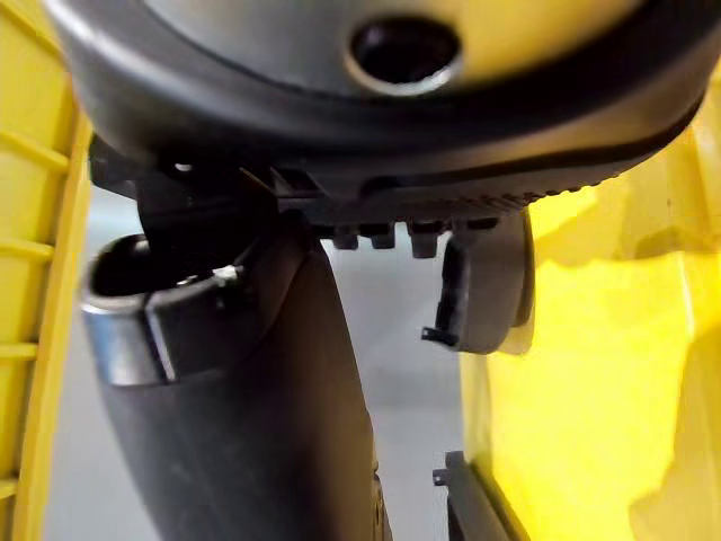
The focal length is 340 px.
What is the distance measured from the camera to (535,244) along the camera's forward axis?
0.206 m

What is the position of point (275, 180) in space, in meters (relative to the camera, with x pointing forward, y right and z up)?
(0.066, -0.018, 0.018)

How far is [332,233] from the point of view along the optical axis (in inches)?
4.02

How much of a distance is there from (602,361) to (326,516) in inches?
5.20

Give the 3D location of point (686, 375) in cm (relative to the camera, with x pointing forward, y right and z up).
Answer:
(10.8, 10.1, -3.2)

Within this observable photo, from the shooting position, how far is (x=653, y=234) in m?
0.119

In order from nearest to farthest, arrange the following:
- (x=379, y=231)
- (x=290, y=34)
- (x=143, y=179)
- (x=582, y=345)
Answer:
(x=290, y=34), (x=143, y=179), (x=379, y=231), (x=582, y=345)

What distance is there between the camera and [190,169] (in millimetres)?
64

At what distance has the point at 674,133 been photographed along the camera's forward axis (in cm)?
6.1

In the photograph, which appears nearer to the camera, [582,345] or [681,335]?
[681,335]

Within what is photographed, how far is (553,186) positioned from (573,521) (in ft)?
0.613

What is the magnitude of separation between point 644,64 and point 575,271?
5.41 inches

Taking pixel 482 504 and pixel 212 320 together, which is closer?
pixel 212 320

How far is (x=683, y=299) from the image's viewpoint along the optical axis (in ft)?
0.357

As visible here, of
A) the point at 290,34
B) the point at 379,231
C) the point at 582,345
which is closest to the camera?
the point at 290,34

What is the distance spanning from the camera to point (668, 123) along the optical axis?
0.187 ft

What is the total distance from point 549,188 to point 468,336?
0.169 m

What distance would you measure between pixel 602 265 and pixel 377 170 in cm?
13.4

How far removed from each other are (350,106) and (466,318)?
190mm

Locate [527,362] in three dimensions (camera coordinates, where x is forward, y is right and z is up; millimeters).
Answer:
(220, 102, -55)

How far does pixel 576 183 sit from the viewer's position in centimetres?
6.7

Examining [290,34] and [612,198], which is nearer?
[290,34]

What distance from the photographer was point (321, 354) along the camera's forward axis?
0.070 metres
